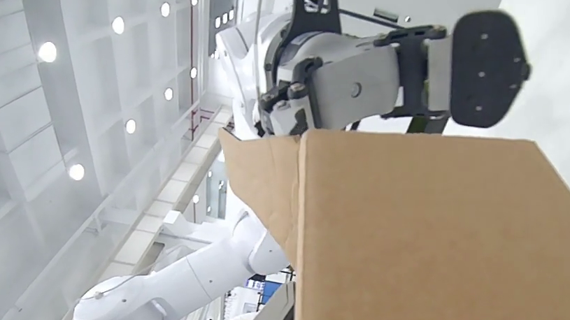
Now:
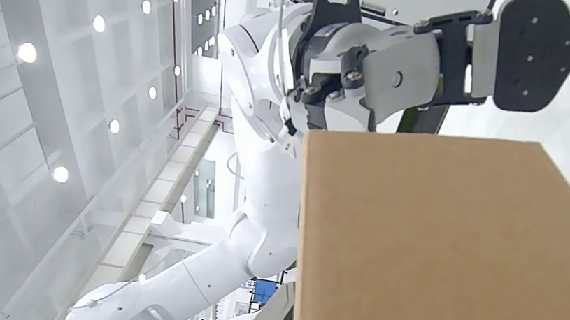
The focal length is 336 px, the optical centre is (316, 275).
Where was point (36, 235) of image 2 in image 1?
[50, 231]
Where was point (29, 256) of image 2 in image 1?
[43, 250]
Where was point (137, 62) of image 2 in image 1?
[154, 64]
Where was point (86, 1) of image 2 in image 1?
[106, 2]
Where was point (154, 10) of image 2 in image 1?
[172, 12]
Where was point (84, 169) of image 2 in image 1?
[99, 167]
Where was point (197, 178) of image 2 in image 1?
[210, 179]
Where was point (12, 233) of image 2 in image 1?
[28, 228]
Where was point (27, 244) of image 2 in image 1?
[42, 239]
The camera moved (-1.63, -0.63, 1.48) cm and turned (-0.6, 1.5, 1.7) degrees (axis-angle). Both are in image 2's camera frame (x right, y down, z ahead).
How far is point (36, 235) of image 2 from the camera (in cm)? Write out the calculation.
In image 1: (50, 231)
Lens distortion: too large to triangulate
Depth ≈ 441.1 cm
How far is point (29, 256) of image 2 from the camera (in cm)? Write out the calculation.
In image 1: (43, 250)
Lens distortion: too large to triangulate
Depth ≈ 434.9 cm
